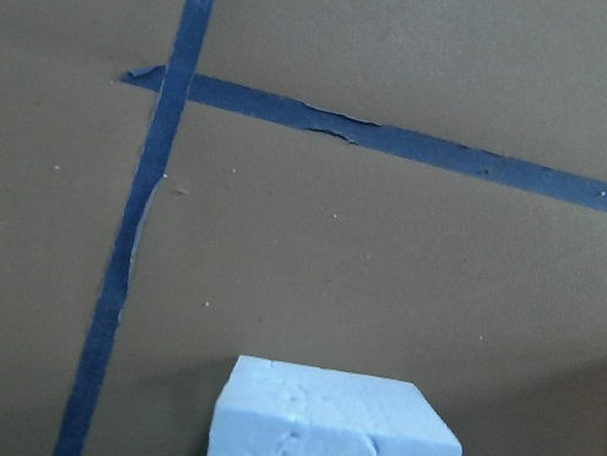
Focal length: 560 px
line length the spot at (x=322, y=46) to the spot at (x=285, y=293) (mm): 86
the spot at (x=240, y=148) to the spot at (x=51, y=231) dist (mm): 71
straight-line distance the spot at (x=147, y=236) to the spot at (x=4, y=225) (mm): 49
the spot at (x=4, y=225) depth from viewpoint (mm): 190
